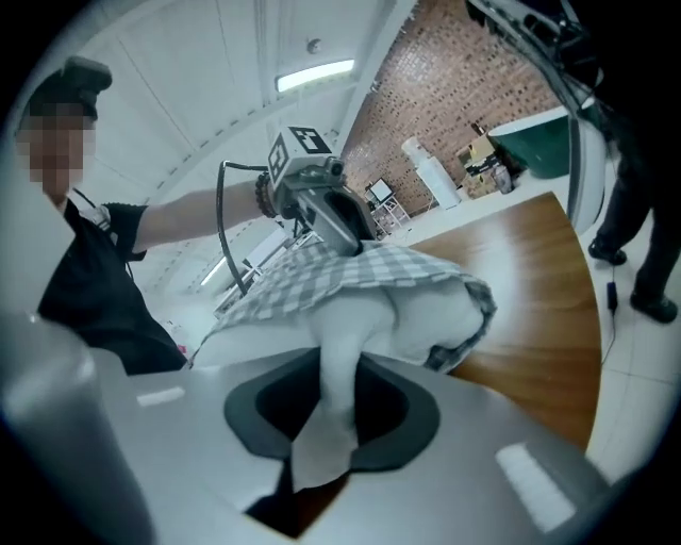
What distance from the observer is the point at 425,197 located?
2871 mm

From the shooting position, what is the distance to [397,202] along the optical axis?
353.2cm

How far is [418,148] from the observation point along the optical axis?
2.181m
